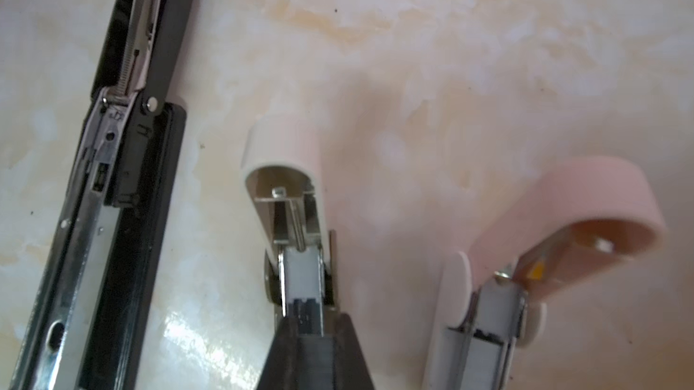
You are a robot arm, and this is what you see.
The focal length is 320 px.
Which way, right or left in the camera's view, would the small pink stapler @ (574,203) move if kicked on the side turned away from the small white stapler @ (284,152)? Left.
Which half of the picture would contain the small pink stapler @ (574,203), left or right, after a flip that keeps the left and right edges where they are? Right.
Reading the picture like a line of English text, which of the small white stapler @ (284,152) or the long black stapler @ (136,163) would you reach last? The small white stapler.
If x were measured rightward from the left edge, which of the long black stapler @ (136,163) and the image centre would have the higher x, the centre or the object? The centre.
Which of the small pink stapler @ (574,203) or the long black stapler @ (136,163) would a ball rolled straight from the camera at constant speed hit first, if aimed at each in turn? The small pink stapler.
